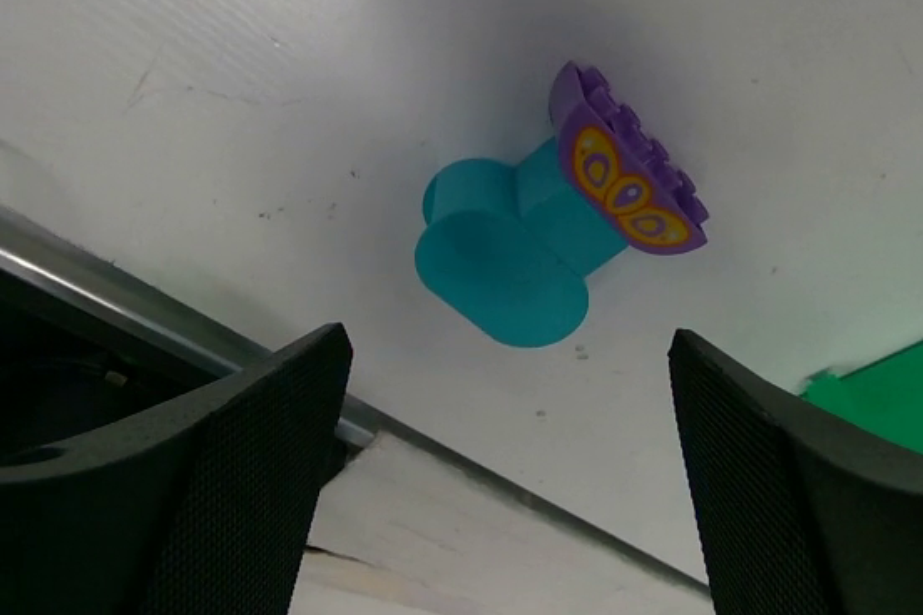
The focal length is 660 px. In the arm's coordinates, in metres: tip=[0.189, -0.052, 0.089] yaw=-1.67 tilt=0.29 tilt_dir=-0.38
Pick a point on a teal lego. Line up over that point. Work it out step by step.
Teal lego: at (504, 263)
Spot straight below the gripper: (499, 211)
Offset right in the picture ~ 0.001 m
Offset up in the picture ~ -0.018 m
Picture right, in the arm's axes = (cos(yaw), sin(yaw)) = (cos(-1.67), sin(-1.67)) = (-0.099, -0.995)
Picture up, in the arm's axes = (-sin(yaw), cos(yaw)) = (0.995, -0.099)
Move = offset right * picture right + offset up * picture up = 0.001 * (-0.099, -0.995) + (-0.018) * (0.995, -0.099) = (-0.018, 0.001) m
New position = tip + move = (0.189, -0.052) + (-0.018, 0.001) = (0.171, -0.051) m
Distance to move = sqrt((-0.018)**2 + 0.001**2) = 0.018 m
Lined up before moving (within 0.02 m)? 0.018 < 0.02, so yes
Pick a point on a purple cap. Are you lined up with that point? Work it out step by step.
Purple cap: at (634, 176)
Spot straight below the gripper: (499, 211)
Offset right in the picture ~ 0.039 m
Offset up in the picture ~ 0.012 m
Picture right, in the arm's axes = (cos(yaw), sin(yaw)) = (cos(-1.67), sin(-1.67)) = (-0.099, -0.995)
Picture up, in the arm's axes = (-sin(yaw), cos(yaw)) = (0.995, -0.099)
Move = offset right * picture right + offset up * picture up = 0.039 * (-0.099, -0.995) + 0.012 * (0.995, -0.099) = (0.008, -0.040) m
New position = tip + move = (0.189, -0.052) + (0.008, -0.040) = (0.197, -0.092) m
Distance to move = sqrt(0.008**2 + (-0.040)**2) = 0.041 m
Lined up (within 0.02 m)? 0.041 >= 0.02, so no
